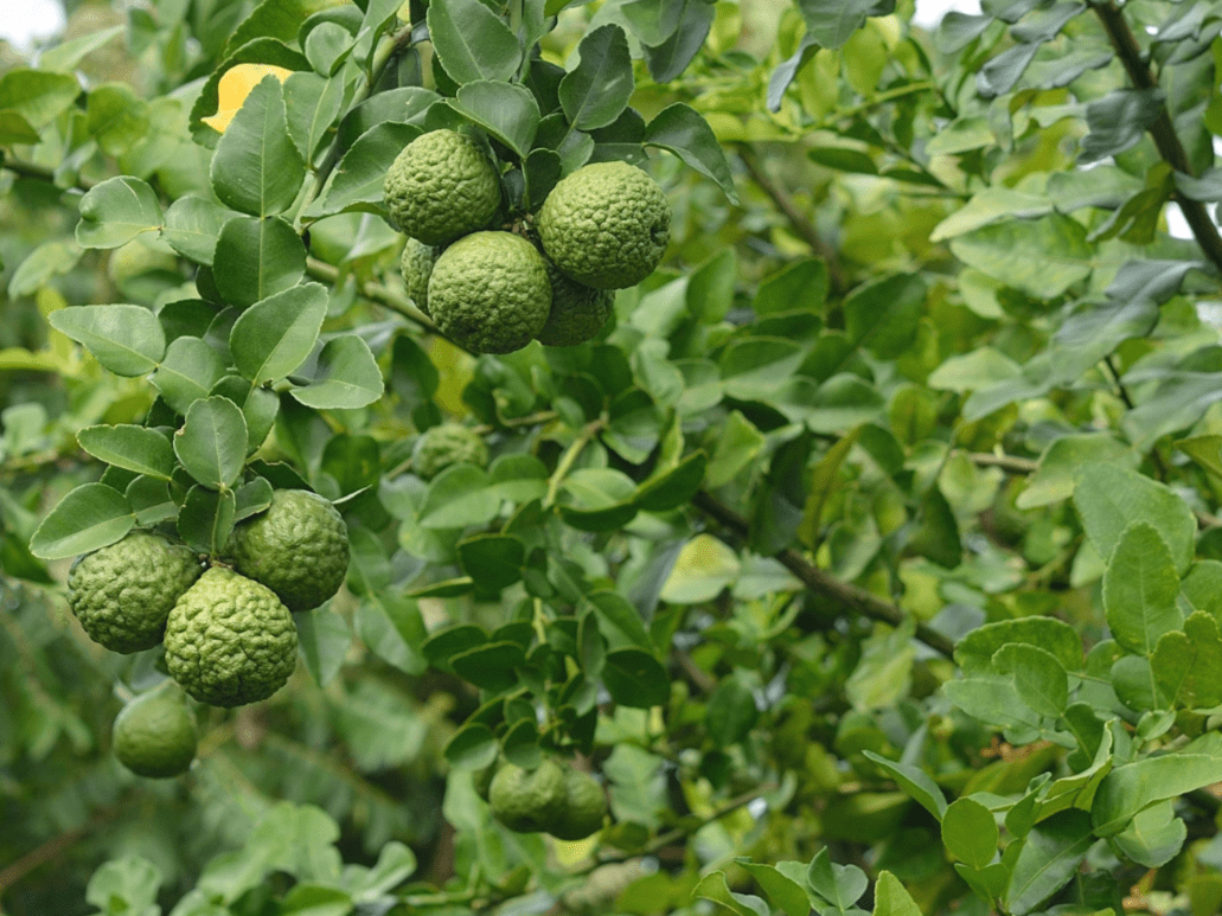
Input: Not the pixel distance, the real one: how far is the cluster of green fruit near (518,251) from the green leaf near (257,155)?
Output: About 118 millimeters.
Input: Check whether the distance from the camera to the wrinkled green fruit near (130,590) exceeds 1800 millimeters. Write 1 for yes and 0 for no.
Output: 0
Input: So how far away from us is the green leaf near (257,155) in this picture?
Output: About 816 millimeters.
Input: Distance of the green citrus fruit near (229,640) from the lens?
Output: About 756 millimeters.
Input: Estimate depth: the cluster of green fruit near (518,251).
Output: About 796 millimeters.
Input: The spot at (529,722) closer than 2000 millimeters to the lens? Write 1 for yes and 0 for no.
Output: 1
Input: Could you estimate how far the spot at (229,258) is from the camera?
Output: About 810 millimeters.
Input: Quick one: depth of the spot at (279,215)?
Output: About 824 millimeters.
